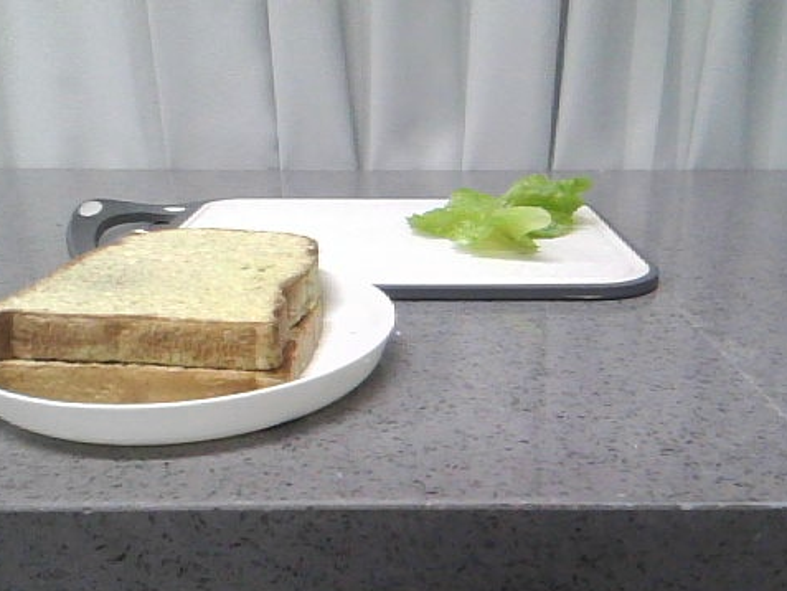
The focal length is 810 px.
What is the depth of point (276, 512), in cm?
25.9
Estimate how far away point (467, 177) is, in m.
0.847
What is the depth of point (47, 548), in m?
0.263
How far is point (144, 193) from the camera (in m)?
0.856
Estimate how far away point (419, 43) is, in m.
0.805
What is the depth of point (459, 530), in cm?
26.1
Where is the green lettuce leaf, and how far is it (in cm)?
(537, 207), 55.1 cm
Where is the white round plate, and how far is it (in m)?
(357, 324), 0.398 m
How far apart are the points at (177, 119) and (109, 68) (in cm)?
8.7
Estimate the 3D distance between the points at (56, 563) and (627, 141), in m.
0.752
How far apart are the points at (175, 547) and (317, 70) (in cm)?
65.0
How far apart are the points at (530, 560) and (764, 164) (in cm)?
75.4
